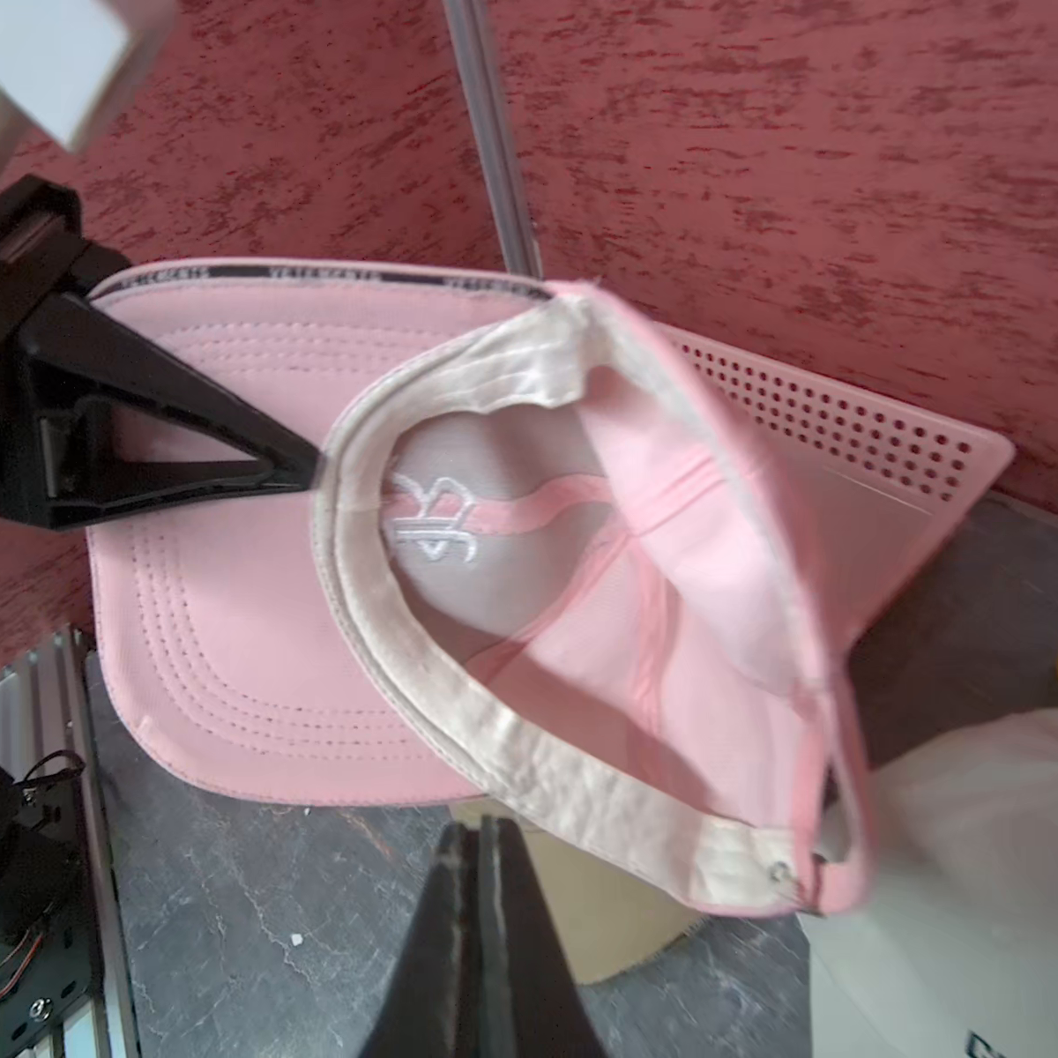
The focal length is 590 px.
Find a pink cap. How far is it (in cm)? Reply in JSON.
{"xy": [522, 614], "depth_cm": 23.5}
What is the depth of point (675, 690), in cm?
23.8
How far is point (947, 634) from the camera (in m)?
0.41
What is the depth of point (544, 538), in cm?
22.4
